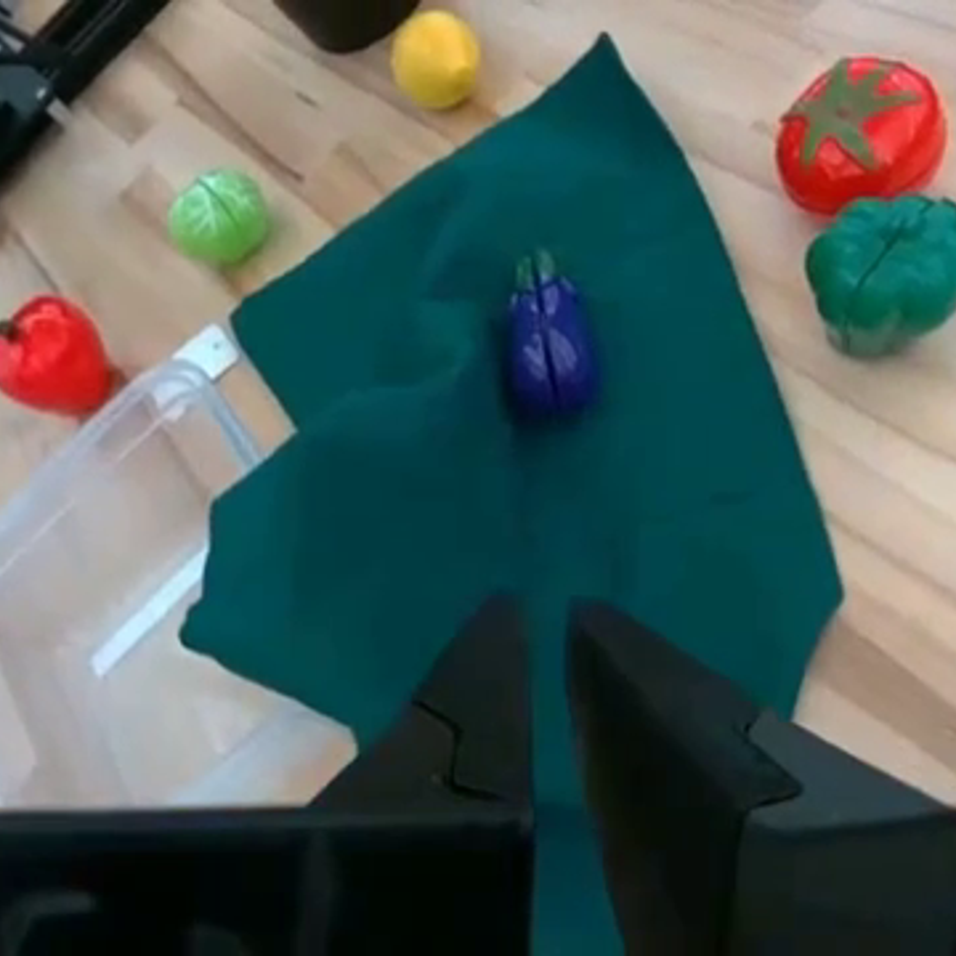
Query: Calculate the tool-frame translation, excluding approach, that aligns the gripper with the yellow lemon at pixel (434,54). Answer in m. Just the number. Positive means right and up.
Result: -0.017, 0.106
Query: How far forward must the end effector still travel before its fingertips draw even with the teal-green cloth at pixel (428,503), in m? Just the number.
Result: 0.170
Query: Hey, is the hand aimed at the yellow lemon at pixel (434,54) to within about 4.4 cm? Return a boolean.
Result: false
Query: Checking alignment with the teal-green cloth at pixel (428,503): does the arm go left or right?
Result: left
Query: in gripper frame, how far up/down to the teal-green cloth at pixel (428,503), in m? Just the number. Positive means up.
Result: -0.049
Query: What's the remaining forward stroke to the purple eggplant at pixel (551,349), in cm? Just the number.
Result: 22.3
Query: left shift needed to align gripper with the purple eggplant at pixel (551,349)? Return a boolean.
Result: false
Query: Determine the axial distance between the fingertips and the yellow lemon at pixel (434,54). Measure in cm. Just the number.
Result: 37.0
